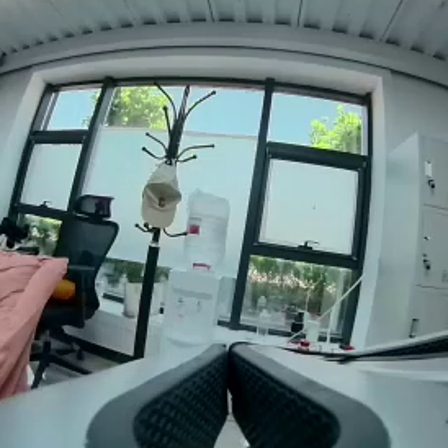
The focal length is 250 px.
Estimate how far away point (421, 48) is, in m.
1.508
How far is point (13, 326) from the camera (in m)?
0.579
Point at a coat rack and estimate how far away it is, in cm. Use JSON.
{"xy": [180, 112], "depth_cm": 106.2}
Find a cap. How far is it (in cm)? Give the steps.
Location: (162, 193)
Edge pixels: (158, 226), (164, 164)
Apparent size = sqrt((164 - 158)^2 + (226 - 164)^2) = 62 px
Actual size ≈ 25.5 cm
Depth = focal length * actual size / apparent size = 250 * 25.5 / 62 = 102.8 cm
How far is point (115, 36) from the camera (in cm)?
187.6
